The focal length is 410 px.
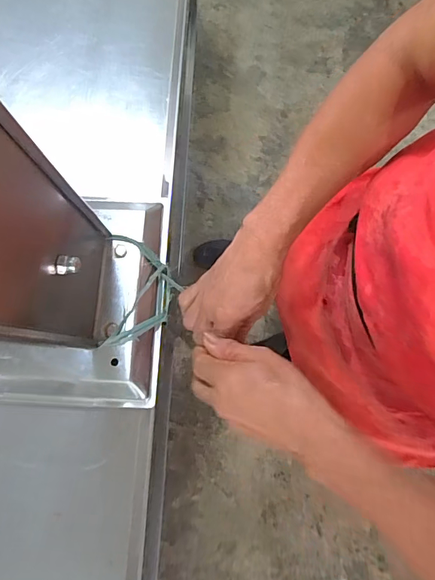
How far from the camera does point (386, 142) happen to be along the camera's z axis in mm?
369

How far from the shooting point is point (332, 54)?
4.628 feet

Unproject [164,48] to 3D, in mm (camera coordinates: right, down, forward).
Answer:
(-85, -387, 572)

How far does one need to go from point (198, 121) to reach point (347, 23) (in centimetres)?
79.8

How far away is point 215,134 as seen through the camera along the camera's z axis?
1.339 m

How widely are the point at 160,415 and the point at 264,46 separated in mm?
1306

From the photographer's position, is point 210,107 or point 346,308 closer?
point 346,308

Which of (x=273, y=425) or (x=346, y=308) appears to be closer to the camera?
(x=273, y=425)

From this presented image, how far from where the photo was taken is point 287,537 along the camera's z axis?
4.234 feet

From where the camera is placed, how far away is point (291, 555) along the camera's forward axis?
4.194 feet

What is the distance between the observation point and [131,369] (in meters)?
0.476

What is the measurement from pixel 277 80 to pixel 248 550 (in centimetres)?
143.6

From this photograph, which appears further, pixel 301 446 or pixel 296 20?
pixel 296 20

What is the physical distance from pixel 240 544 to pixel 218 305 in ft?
3.346

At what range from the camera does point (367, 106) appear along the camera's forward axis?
1.120ft

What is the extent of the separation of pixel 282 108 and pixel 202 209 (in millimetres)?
477

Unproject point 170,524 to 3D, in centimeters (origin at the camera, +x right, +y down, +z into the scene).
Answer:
(-12.8, 56.4, 123.3)

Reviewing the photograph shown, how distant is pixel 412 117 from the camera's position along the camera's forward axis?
35.5cm

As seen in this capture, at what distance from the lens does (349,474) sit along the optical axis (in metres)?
0.376

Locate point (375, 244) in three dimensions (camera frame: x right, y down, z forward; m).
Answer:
(0.137, -0.046, 0.366)

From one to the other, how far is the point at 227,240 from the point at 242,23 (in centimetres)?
91.5

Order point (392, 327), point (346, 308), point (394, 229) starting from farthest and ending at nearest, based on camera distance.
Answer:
point (346, 308)
point (392, 327)
point (394, 229)

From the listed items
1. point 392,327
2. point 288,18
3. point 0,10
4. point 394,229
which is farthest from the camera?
point 288,18
